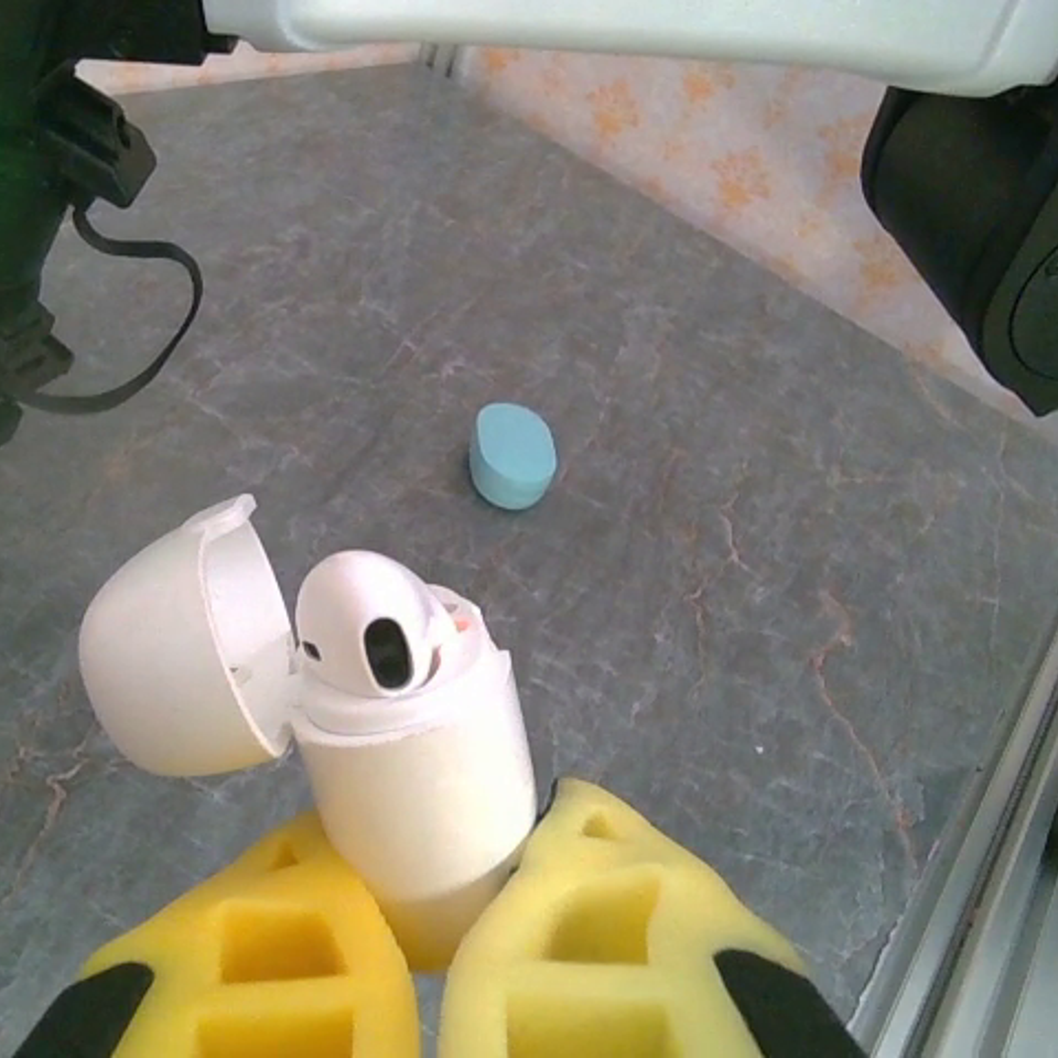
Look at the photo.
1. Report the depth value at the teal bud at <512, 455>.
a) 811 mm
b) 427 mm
b
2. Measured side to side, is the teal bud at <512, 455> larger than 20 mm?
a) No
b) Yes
b
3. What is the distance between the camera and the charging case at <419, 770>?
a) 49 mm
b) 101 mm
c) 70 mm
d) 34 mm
c
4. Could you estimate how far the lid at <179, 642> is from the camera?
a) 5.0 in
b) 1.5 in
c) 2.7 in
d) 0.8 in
c
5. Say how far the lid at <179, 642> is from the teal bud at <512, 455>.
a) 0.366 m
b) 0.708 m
a
